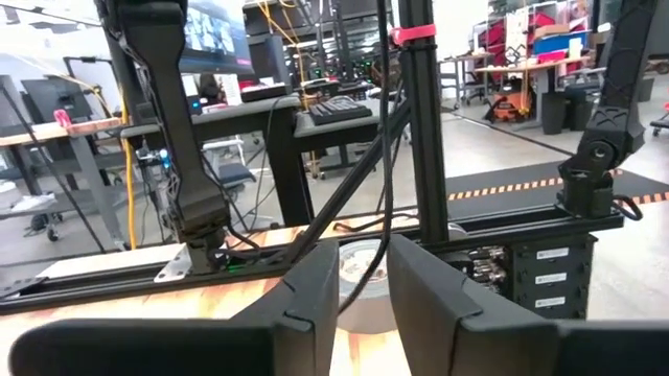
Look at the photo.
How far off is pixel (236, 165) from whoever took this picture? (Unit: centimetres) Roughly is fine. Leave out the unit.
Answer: 255
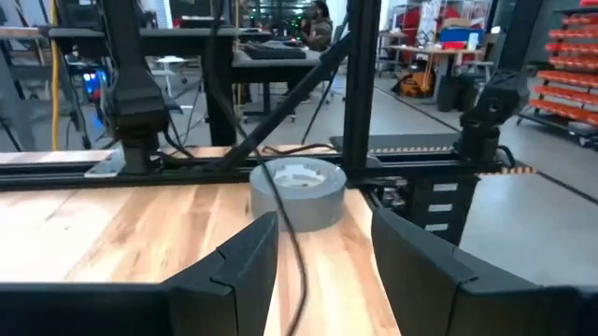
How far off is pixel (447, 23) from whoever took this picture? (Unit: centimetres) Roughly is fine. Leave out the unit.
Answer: 431
